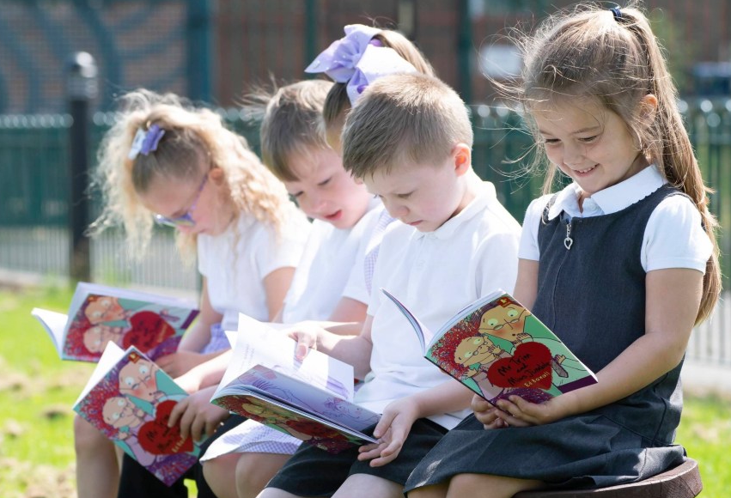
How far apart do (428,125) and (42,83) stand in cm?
2602

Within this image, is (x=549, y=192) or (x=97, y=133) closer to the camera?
(x=549, y=192)

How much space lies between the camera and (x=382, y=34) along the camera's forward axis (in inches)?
246

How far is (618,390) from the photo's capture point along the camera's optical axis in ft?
14.3

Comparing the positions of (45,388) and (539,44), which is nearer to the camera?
(539,44)

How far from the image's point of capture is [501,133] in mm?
11782

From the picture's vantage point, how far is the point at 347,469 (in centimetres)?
517

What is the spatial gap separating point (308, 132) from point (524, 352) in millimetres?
2058

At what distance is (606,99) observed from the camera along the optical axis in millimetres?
4458

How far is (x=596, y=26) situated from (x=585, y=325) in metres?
0.63

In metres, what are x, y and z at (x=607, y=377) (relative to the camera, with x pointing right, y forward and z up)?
(0.49, 4.35, -0.26)

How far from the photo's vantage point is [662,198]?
452 cm

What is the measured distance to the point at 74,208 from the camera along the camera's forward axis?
56.6ft

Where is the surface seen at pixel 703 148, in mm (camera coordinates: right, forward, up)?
(2009, 12877, 599)

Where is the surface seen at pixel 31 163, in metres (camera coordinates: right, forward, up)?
(-2.97, 19.28, 0.76)

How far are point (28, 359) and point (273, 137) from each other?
6.93 metres

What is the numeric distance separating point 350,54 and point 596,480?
2217 millimetres

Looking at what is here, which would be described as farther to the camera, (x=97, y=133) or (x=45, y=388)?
(x=97, y=133)

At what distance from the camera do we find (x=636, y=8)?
502 centimetres

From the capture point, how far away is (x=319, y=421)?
15.2ft

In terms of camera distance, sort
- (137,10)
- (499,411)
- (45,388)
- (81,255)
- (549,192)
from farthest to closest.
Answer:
(137,10)
(81,255)
(45,388)
(549,192)
(499,411)

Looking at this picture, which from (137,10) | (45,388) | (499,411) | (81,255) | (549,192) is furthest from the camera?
(137,10)

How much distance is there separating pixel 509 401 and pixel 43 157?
15.0 meters
